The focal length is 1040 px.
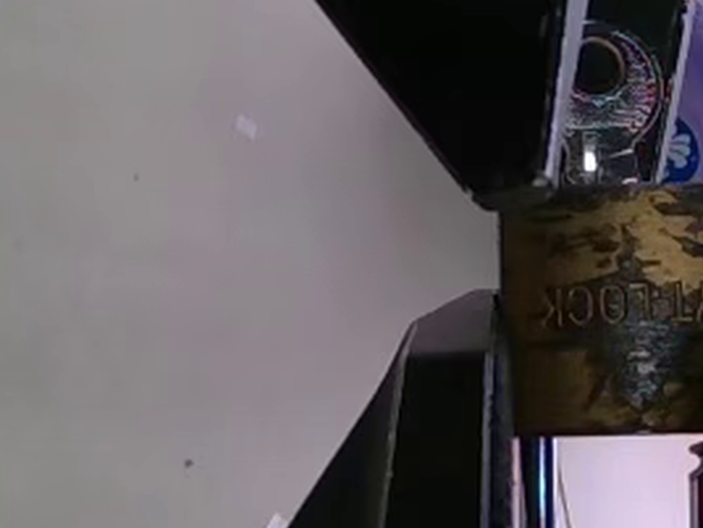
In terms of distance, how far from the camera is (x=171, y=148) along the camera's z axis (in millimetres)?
230

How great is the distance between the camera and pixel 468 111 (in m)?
0.087

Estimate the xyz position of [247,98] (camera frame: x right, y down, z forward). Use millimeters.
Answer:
(-24, -40, 252)

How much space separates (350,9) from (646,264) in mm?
35

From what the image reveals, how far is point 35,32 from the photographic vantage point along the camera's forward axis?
0.218m

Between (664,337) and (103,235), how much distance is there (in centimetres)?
14.1

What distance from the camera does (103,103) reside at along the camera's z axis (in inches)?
8.76

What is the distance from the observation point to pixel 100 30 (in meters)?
0.230

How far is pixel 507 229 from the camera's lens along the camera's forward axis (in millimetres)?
98

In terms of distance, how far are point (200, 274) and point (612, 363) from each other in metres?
0.141

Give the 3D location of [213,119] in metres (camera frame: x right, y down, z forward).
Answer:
(-0.031, -0.033, 0.242)

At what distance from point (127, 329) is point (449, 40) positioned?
133 mm

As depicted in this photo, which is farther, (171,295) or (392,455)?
(171,295)

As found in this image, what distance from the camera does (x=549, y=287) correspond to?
9.5 centimetres

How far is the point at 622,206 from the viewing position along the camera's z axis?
0.095 meters

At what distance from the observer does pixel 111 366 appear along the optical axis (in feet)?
0.648

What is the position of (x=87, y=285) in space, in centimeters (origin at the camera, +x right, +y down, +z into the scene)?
(-5.0, 0.4, 20.2)

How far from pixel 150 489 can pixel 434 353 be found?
0.122 m

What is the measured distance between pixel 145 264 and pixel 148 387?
0.086 feet
